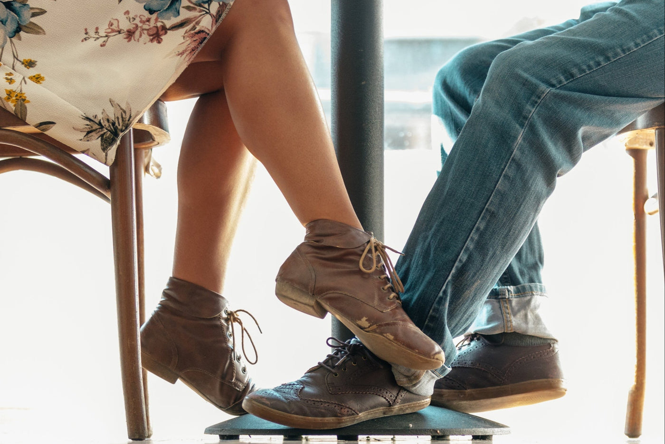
Operator: How far should the jaws open to grab the brown leather brogue shoe at pixel (x=337, y=392)? Tell me briefly.
Robot: Maybe 11 cm.
Operator: How long do you think the wooden chair leg at pixel (x=640, y=294) is? Tell me briefly.
Robot: Somewhere around 50 cm.
Operator: Which of the wooden chair leg at pixel (x=640, y=294) or the brown leather brogue shoe at pixel (x=337, y=392) is the shorter distance from the camera? Tell me briefly.
Robot: Going with the brown leather brogue shoe.
